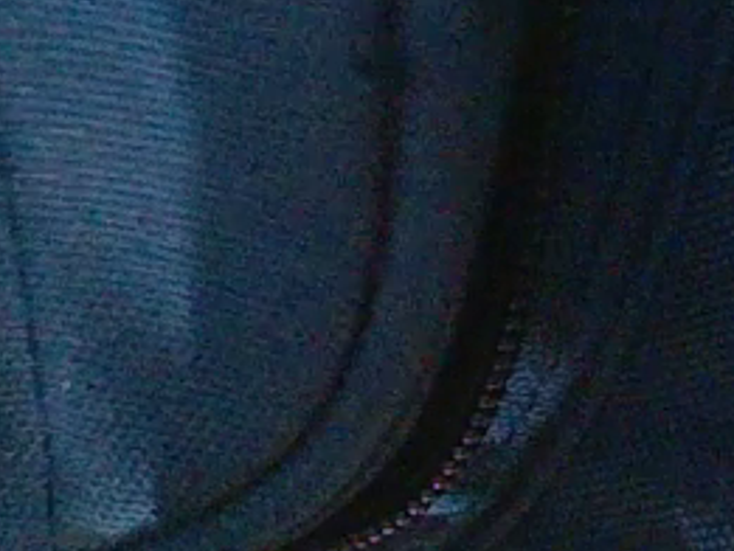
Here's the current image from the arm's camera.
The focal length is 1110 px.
I'd like the distance from the camera to the point at (296,99). [inches] Roughly is fine. Answer in JSON. -> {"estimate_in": 3}
If I'm looking through this camera, how far away is the point at (656,105), in inches? Roughly is fine. Answer in JSON. -> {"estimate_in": 3}
For this image, determine the depth of the point at (397,349). [inches] Roughly is fine. Answer in JSON. -> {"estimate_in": 3}
Camera-to-point at (577,296) range, in inches? Roughly is fine. Answer in JSON. -> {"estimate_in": 3}
Estimate depth: the point at (268,226). [inches] Roughly is fine. Answer in JSON. -> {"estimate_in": 3}
From where this photo was taken, how far away is the point at (667,403), in inches? Roughly is fine. Answer in JSON. -> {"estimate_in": 3}
